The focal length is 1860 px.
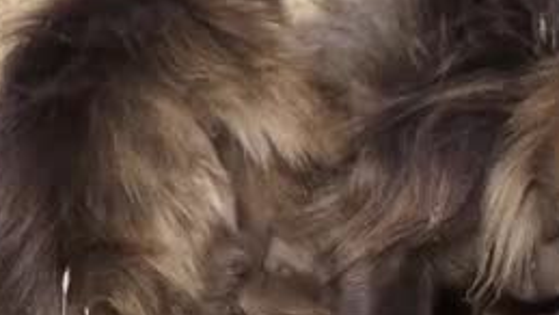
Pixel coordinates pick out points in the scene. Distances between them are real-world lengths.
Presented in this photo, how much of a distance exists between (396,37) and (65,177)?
0.88m

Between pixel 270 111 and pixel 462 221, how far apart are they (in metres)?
0.53

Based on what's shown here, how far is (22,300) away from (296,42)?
36.9 inches

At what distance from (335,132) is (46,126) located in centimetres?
69

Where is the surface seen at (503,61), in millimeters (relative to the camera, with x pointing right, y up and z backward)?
(525, 225, -4331)

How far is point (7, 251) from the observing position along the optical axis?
4222 mm

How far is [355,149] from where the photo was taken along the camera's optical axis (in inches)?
172

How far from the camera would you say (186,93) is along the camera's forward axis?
14.1ft

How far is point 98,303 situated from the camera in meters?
4.13

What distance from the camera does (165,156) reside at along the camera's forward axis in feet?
13.8

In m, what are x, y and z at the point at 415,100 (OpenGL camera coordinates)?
(0.32, 0.13, -4.30)

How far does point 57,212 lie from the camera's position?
4.17m

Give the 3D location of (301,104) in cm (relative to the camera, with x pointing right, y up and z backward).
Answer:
(5, 13, -441)

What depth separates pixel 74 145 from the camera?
4207 millimetres

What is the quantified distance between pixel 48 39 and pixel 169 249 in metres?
0.60

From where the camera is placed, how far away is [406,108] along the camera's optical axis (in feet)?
14.1

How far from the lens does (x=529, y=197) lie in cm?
403

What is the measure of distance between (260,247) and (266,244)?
0.02 metres
